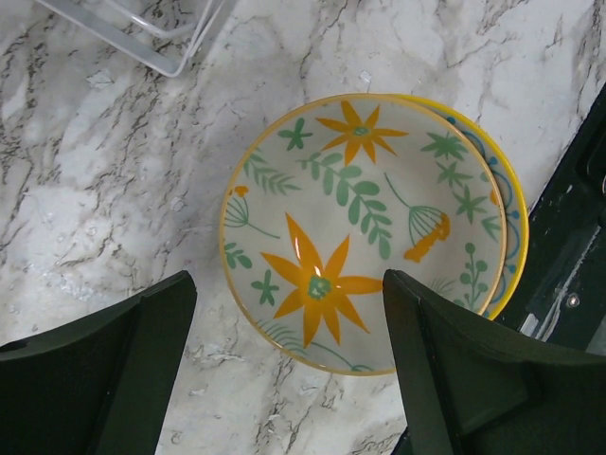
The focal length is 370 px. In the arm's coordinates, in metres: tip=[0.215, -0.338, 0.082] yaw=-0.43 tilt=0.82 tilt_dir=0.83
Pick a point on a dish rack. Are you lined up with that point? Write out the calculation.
Dish rack: at (137, 46)
Where the gripper would land, going straight down: (269, 263)
Error right in the image ≈ -0.057 m
Error up in the image ≈ 0.105 m
Image right, in the arm's axes = (cos(yaw), sin(yaw)) = (cos(-0.43), sin(-0.43)) = (0.909, -0.417)
Image up, in the arm's axes = (-sin(yaw), cos(yaw)) = (0.417, 0.909)
Move = error right × image right + error up × image up = -0.057 × (0.909, -0.417) + 0.105 × (0.417, 0.909) = (-0.008, 0.119) m
New position = tip + move = (0.215, -0.338) + (-0.008, 0.119) = (0.207, -0.219) m
Distance to move = √((-0.008)² + 0.119²) = 0.119 m
Lined up (within 0.02 m)? 0.119 ≥ 0.02, so no
